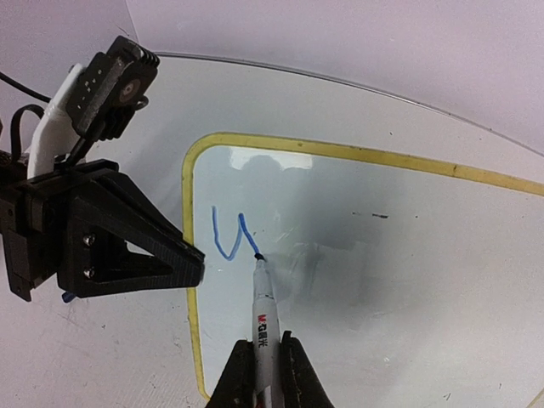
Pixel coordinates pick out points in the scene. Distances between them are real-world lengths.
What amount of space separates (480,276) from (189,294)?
16.3 cm

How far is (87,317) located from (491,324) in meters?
0.374

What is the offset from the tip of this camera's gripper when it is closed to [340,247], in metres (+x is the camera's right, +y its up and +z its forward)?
(0.033, 0.032, 0.040)

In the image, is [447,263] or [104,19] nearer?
[447,263]

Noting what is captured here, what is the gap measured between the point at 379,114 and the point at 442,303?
1.217 feet

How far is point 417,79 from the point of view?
1.462 feet

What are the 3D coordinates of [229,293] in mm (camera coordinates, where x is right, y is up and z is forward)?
(-20, -48, 156)

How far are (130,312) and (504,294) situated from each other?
1.075 ft

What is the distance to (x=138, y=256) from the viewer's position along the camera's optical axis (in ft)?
0.526

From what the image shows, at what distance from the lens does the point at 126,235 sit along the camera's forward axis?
0.450ft

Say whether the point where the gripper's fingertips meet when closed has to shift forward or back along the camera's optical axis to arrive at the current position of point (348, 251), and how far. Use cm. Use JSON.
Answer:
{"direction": "forward", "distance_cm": 3.9}

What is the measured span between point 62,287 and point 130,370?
15.8cm

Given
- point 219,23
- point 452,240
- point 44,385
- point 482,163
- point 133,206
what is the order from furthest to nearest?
1. point 219,23
2. point 482,163
3. point 44,385
4. point 133,206
5. point 452,240

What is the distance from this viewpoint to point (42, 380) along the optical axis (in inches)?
9.05

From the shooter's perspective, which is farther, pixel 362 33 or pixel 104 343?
pixel 362 33

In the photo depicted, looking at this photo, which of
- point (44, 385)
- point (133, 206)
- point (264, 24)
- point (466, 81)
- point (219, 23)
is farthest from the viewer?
point (219, 23)

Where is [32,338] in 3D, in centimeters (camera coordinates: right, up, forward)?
(-28.8, -16.4, 25.8)

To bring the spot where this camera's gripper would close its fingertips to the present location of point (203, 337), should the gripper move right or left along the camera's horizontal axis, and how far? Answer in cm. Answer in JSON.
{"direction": "left", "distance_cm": 4.2}

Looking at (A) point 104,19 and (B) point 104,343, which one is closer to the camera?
(B) point 104,343

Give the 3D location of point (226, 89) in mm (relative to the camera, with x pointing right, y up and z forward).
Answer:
(-70, 211, 500)

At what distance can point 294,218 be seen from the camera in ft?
0.439

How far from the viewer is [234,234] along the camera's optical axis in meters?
0.143

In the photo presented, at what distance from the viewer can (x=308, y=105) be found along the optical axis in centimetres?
45.3

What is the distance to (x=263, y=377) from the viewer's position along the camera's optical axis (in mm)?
75

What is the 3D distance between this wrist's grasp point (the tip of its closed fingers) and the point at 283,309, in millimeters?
58

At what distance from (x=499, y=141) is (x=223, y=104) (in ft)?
1.590

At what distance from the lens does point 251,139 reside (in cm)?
12.7
